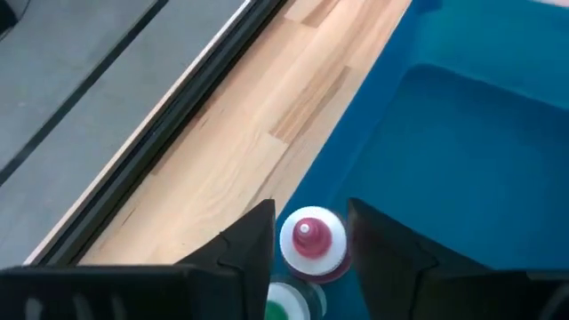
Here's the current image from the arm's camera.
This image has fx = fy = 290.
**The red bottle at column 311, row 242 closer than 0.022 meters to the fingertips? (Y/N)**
Y

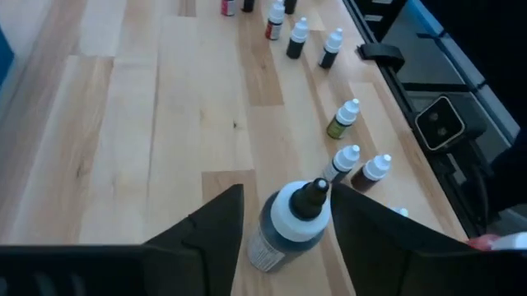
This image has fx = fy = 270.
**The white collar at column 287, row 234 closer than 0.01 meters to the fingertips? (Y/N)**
N

